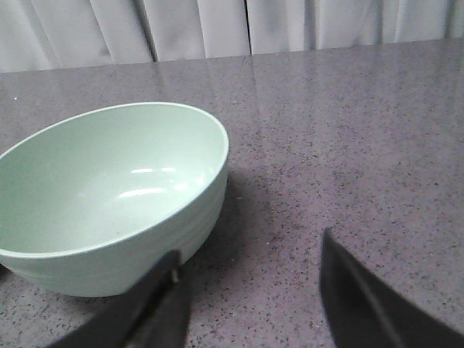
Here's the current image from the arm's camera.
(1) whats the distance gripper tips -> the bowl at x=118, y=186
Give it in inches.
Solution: 11.9
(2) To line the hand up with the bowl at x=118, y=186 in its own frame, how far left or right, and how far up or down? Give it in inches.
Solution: left: 5.3, then down: 3.2
